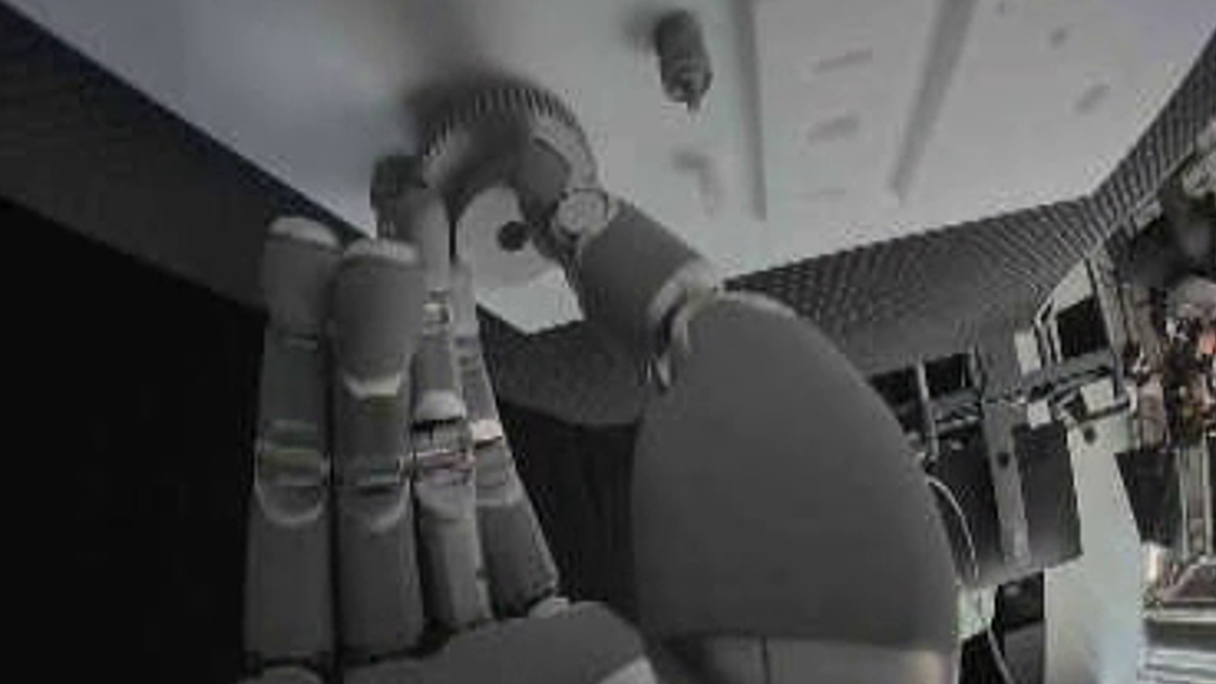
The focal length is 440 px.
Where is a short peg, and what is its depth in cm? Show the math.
Pixel: (685, 57)
Edges: (671, 11), (695, 110)
Apparent size = √((695 − 671)² + (110 − 11)²) = 102 px
Actual size ≈ 2.3 cm
Distance from the camera = focal length × actual size ÷ apparent size = 440 × 2.3 ÷ 102 = 9.9 cm
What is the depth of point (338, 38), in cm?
9.7
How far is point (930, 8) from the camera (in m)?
0.09
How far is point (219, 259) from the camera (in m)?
0.18
